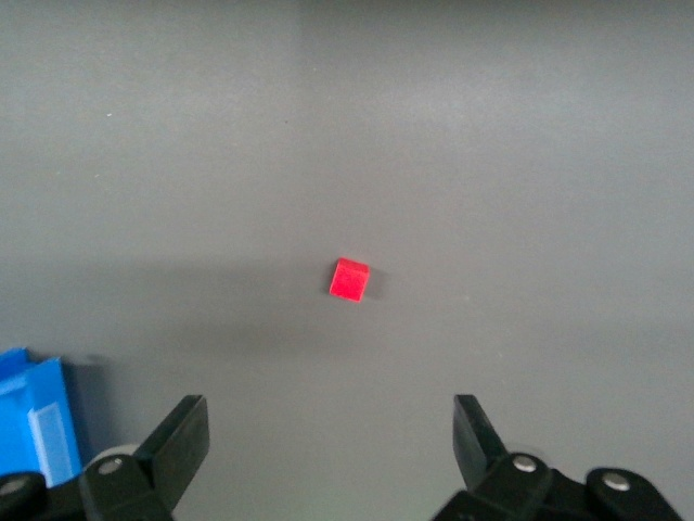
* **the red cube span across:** 4 cm.
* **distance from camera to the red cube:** 46 cm.
